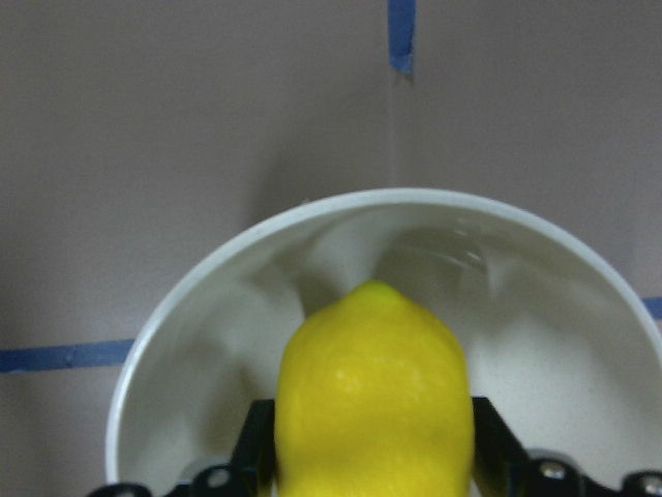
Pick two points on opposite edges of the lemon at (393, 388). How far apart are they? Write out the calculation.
Real span ≈ 5.4 cm
Edges: (277, 388), (468, 388)
Span in pixels = 468 - 277 = 191 px
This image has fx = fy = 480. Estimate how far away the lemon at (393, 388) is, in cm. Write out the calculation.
Distance from the camera = focal length × real span / span in pixels = 480 × 5.4 / 191 = 13.6 cm
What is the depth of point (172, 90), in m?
0.173
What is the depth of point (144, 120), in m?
0.175
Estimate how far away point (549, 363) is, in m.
0.194
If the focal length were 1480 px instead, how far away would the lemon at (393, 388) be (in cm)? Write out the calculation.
Distance from the camera = focal length × real span / span in pixels = 1480 × 5.4 / 191 = 41.8 cm
